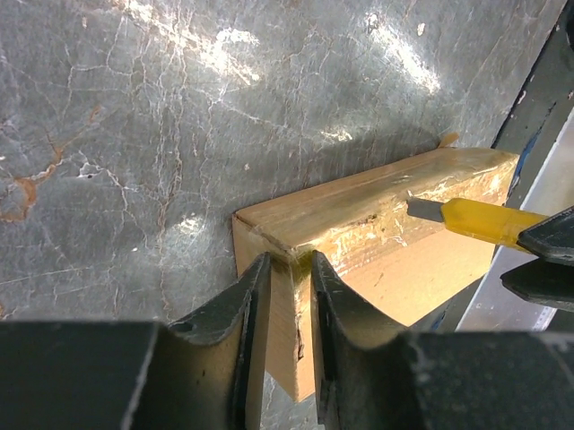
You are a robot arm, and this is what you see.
<question>Depth to point (324,341), please. In centimeters, please.</question>
<answer>8.8 cm</answer>
<question>the camera and point (273,330) more than 7 cm apart? Yes or no?</question>
<answer>Yes</answer>
<question>Compute the depth of point (376,201) in camera coordinates. In centimeters, please.</question>
<answer>17.6 cm</answer>
<question>depth of point (33,245)
In centimeters, please.</question>
<answer>12.9 cm</answer>
<question>the depth at point (64,227)? In centimeters, please.</question>
<answer>13.3 cm</answer>
